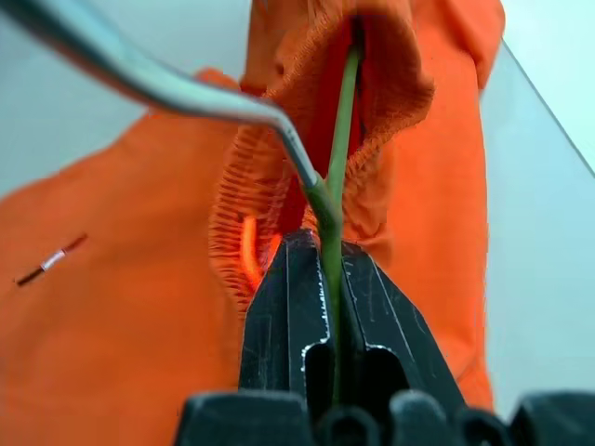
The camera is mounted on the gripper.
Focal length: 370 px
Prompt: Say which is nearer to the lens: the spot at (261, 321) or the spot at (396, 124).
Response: the spot at (261, 321)

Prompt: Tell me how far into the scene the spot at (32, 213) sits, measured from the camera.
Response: ~21.6 centimetres

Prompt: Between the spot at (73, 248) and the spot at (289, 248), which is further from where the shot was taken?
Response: the spot at (73, 248)

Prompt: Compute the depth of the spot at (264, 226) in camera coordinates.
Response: ~12.9 centimetres

